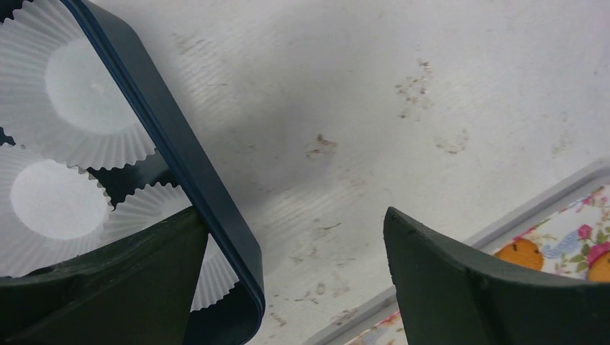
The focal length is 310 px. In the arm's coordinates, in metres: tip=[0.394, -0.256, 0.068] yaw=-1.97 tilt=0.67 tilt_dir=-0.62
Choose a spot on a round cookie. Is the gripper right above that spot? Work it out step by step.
Round cookie: pixel (519, 253)
Spot straight below the gripper: (282, 183)
Error right in the image ≈ 0.180 m
Error up in the image ≈ -0.060 m
Image right, in the arm's axes = (cos(yaw), sin(yaw)) = (cos(-1.97), sin(-1.97)) = (-0.389, -0.921)
Image up, in the arm's axes = (-sin(yaw), cos(yaw)) = (0.921, -0.389)
Move = error right * image right + error up * image up = 0.180 * (-0.389, -0.921) + (-0.060) * (0.921, -0.389) = (-0.125, -0.142) m
Target = tip + move = (0.394, -0.256) + (-0.125, -0.142) = (0.269, -0.398) m
Length of the move = sqrt((-0.125)^2 + (-0.142)^2) = 0.189 m
Lined up (within 0.02 m)? 0.189 >= 0.02, so no
